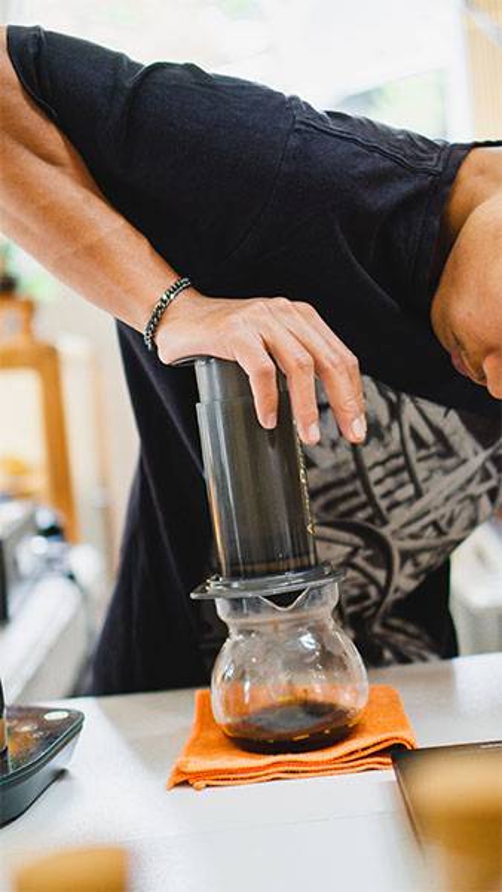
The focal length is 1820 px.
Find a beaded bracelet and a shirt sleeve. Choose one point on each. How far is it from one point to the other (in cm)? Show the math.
Beaded bracelet: pixel (162, 309), depth ≈ 136.0 cm
Shirt sleeve: pixel (162, 139), depth ≈ 139.8 cm
Difference in the image plane ≈ 13.4 cm
Depth difference = 139.8 − 136.0 = 3.8 cm
Distance = √(difference in the image plane² + depth difference²) = √(13.4² + 3.8²) = 13.9 cm
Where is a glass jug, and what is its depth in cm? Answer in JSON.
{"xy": [287, 669], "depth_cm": 126.4}
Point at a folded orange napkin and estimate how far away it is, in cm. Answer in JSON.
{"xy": [331, 760], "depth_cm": 123.5}
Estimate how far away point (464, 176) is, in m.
1.438
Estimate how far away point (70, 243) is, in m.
1.392
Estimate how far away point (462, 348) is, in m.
1.442
